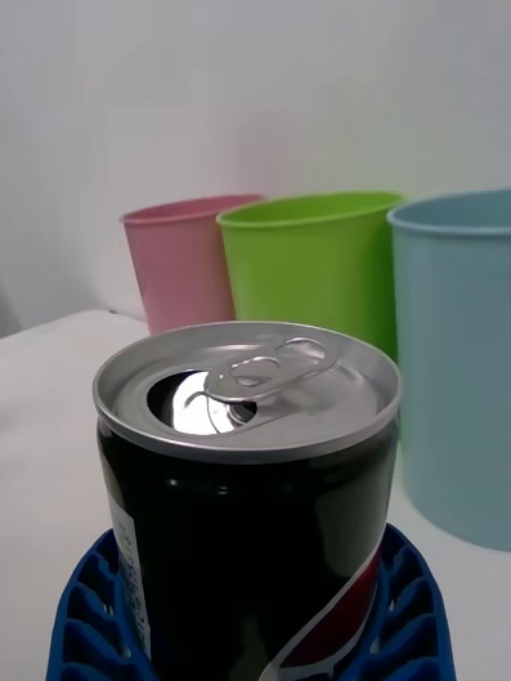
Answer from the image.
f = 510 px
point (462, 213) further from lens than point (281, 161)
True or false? False.
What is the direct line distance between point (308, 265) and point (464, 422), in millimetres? 159
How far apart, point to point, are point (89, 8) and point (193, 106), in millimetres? 244
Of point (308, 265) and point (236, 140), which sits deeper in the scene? point (236, 140)
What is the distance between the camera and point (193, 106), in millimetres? 641
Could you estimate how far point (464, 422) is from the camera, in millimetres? 329
